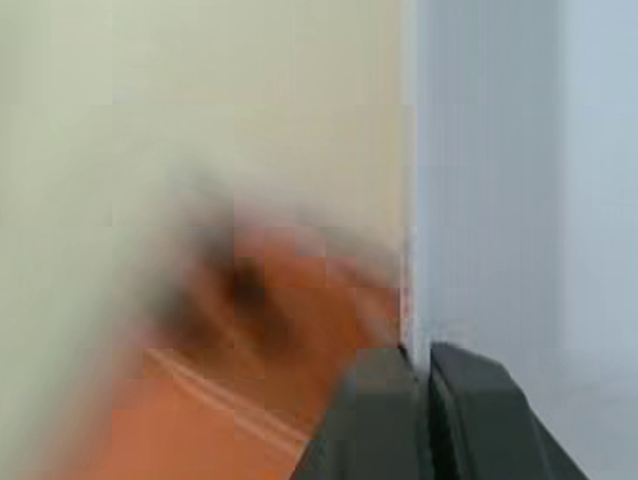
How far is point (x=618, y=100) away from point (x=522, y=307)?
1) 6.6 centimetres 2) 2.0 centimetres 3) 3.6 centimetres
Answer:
3) 3.6 centimetres
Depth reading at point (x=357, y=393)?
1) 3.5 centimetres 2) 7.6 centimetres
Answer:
2) 7.6 centimetres
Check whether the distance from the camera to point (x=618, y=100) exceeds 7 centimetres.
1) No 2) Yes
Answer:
2) Yes
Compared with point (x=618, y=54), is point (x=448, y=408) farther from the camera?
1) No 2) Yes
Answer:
1) No
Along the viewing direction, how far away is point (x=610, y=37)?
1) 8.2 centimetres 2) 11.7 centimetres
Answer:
2) 11.7 centimetres
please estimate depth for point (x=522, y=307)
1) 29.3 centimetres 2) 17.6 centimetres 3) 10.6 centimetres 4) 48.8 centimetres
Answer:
3) 10.6 centimetres
